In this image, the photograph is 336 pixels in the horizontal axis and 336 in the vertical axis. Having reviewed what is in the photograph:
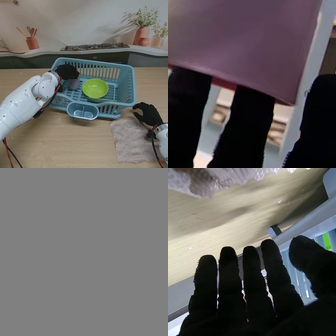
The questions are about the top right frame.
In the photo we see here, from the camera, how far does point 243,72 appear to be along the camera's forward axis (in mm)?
101

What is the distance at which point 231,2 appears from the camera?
10.1 centimetres

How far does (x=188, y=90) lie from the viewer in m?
0.121

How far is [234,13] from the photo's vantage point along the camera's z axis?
0.101 meters

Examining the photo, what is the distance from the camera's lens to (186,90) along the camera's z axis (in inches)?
4.78

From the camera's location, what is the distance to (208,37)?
0.100 m

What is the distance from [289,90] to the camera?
11.2cm

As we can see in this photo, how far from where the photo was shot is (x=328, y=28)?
0.209 m

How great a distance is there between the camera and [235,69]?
0.100m
